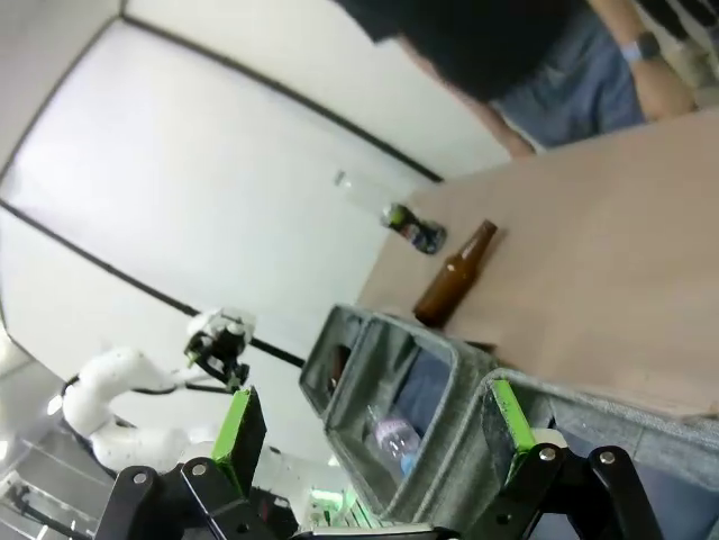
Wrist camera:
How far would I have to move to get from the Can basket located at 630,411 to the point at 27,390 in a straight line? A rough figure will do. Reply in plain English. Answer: Around 165 inches, point to point.
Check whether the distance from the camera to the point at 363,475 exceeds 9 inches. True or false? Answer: True
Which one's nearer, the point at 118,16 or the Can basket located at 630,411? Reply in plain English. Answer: Looks like the Can basket located at 630,411.
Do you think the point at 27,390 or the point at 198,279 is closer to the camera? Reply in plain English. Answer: The point at 198,279, it seems.
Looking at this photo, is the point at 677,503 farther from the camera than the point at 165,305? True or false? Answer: False
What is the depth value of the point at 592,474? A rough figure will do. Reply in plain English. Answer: 3 inches or so.
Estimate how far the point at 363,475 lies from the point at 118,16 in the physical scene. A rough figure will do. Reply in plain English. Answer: About 83 inches, straight-line.
